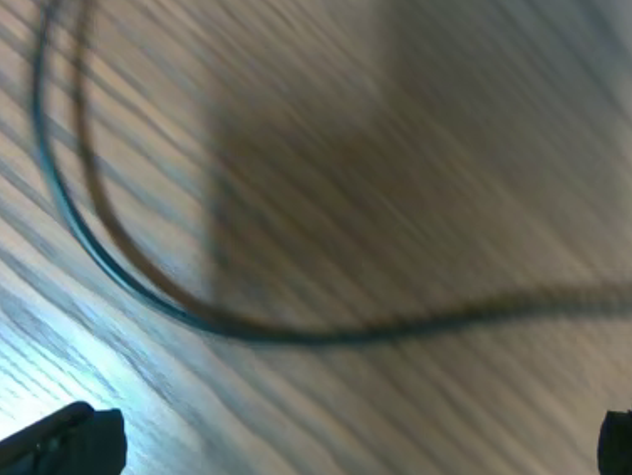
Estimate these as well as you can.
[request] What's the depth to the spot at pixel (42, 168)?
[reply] 7.0 inches.
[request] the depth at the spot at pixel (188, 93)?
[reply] 7.2 inches.
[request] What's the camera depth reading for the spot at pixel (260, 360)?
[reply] 7.4 inches.
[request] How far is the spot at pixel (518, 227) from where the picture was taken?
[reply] 8.0 inches.
